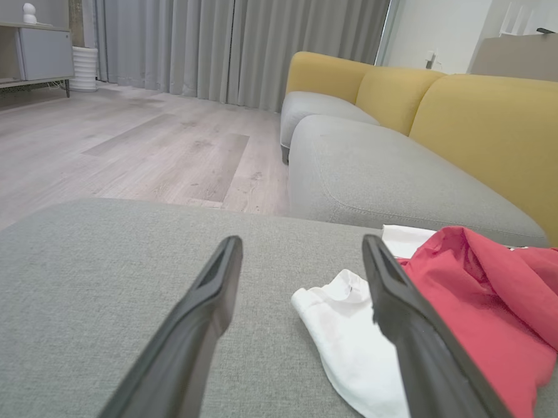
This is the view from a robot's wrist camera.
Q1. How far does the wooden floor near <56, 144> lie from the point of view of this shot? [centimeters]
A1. 155.3 cm

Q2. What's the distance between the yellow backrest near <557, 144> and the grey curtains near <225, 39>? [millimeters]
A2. 3253 mm

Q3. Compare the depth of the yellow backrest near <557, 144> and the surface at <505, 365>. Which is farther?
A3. the yellow backrest near <557, 144>

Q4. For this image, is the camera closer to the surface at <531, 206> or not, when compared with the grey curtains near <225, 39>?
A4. yep

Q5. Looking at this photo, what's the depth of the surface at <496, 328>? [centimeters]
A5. 24.2 cm

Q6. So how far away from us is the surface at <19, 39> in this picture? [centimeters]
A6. 190.5 cm

